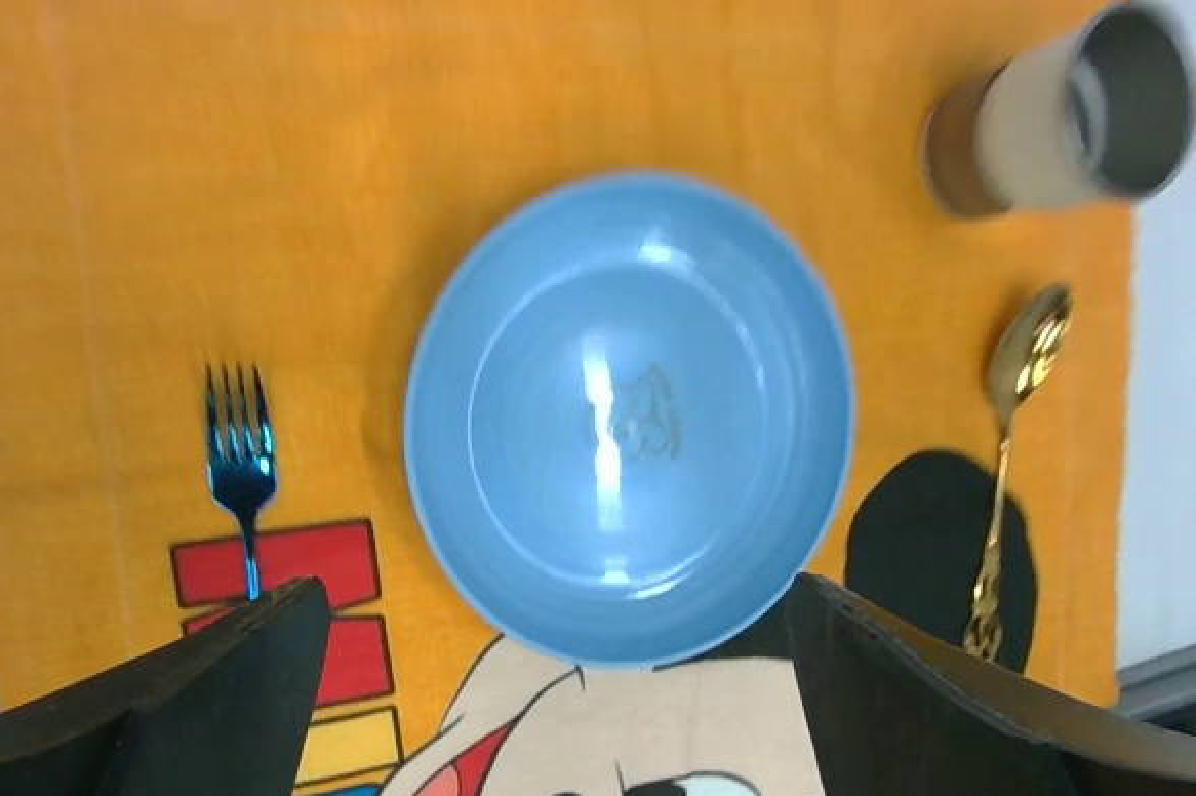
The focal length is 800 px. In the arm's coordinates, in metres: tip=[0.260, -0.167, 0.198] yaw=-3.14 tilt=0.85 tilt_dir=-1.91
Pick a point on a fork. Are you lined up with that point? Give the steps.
Fork: pixel (241, 442)
Spot straight below the gripper: (397, 504)
Offset right in the image ~ -0.058 m
Offset up in the image ~ 0.025 m
Image right, in the arm's axes = (cos(yaw), sin(yaw)) = (cos(-3.14), sin(-3.14)) = (-1.000, -0.002)
Image up, in the arm's axes = (-sin(yaw), cos(yaw)) = (0.002, -1.000)
Move = offset right * image right + offset up * image up = -0.058 * (-1.000, -0.002) + 0.025 * (0.002, -1.000) = (0.058, -0.025) m
New position = tip + move = (0.260, -0.167) + (0.058, -0.025) = (0.318, -0.192) m
Distance to move = sqrt(0.058**2 + (-0.025)**2) = 0.063 m
Lined up (within 0.02 m)? 0.063 >= 0.02, so no
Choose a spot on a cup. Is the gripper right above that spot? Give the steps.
Cup: pixel (1053, 144)
Spot straight below the gripper: (397, 504)
Offset right in the image ~ 0.257 m
Offset up in the image ~ 0.144 m
Image right, in the arm's axes = (cos(yaw), sin(yaw)) = (cos(-3.14), sin(-3.14)) = (-1.000, -0.002)
Image up, in the arm's axes = (-sin(yaw), cos(yaw)) = (0.002, -1.000)
Move = offset right * image right + offset up * image up = 0.257 * (-1.000, -0.002) + 0.144 * (0.002, -1.000) = (-0.257, -0.145) m
New position = tip + move = (0.260, -0.167) + (-0.257, -0.145) = (0.003, -0.312) m
Distance to move = sqrt((-0.257)**2 + (-0.145)**2) = 0.295 m
Lined up (within 0.02 m)? 0.295 >= 0.02, so no
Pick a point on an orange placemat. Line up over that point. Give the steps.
Orange placemat: pixel (158, 185)
Spot straight below the gripper: (397, 504)
Offset right in the image ~ -0.082 m
Offset up in the image ~ 0.116 m
Image right, in the arm's axes = (cos(yaw), sin(yaw)) = (cos(-3.14), sin(-3.14)) = (-1.000, -0.002)
Image up, in the arm's axes = (-sin(yaw), cos(yaw)) = (0.002, -1.000)
Move = offset right * image right + offset up * image up = -0.082 * (-1.000, -0.002) + 0.116 * (0.002, -1.000) = (0.082, -0.116) m
New position = tip + move = (0.260, -0.167) + (0.082, -0.116) = (0.342, -0.283) m
Distance to move = sqrt(0.082**2 + (-0.116)**2) = 0.142 m
Lined up before moving (within 0.02 m)? 0.142 >= 0.02, so no
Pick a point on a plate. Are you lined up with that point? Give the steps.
Plate: pixel (628, 435)
Spot straight below the gripper: (397, 504)
Offset right in the image ~ 0.100 m
Offset up in the image ~ 0.026 m
Image right, in the arm's axes = (cos(yaw), sin(yaw)) = (cos(-3.14), sin(-3.14)) = (-1.000, -0.002)
Image up, in the arm's axes = (-sin(yaw), cos(yaw)) = (0.002, -1.000)
Move = offset right * image right + offset up * image up = 0.100 * (-1.000, -0.002) + 0.026 * (0.002, -1.000) = (-0.100, -0.026) m
New position = tip + move = (0.260, -0.167) + (-0.100, -0.026) = (0.160, -0.193) m
Distance to move = sqrt((-0.100)**2 + (-0.026)**2) = 0.103 m
Lined up (within 0.02 m)? 0.103 >= 0.02, so no
